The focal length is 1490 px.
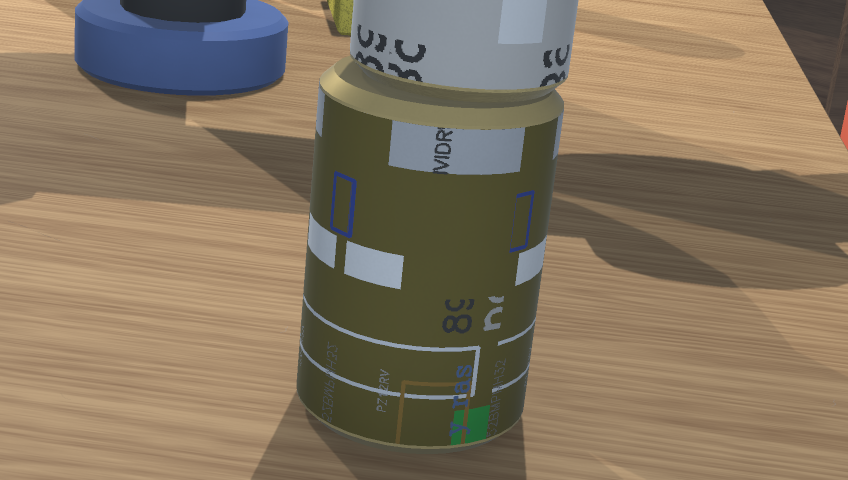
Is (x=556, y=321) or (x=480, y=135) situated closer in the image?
(x=480, y=135)

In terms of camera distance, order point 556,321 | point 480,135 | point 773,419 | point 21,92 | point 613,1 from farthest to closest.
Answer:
point 613,1, point 21,92, point 556,321, point 773,419, point 480,135

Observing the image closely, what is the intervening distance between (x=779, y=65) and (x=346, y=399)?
0.641 m

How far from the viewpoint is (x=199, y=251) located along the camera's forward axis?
0.593 metres

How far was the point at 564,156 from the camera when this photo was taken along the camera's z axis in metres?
0.763

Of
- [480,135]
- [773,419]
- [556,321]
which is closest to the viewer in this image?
[480,135]

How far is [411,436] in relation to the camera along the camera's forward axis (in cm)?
44.9

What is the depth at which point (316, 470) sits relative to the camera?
440 mm

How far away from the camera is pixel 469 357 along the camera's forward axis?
0.443 metres

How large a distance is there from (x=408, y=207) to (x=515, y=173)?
32mm

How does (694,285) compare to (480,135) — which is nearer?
(480,135)

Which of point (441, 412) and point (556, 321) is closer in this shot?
point (441, 412)

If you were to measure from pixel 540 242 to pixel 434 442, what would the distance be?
0.068m

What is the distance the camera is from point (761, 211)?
711mm

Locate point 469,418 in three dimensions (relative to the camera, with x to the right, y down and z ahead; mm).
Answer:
(14, 54, 451)

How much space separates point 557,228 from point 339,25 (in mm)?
353

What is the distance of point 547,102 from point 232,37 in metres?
0.393

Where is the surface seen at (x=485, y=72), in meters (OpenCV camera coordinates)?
(0.017, -0.047, 0.417)

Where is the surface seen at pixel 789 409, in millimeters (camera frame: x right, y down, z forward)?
(125, 58, 511)

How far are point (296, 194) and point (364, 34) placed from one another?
9.63 inches

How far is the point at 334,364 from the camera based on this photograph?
0.451 m

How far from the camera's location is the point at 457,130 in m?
0.415

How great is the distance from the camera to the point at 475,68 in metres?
0.416
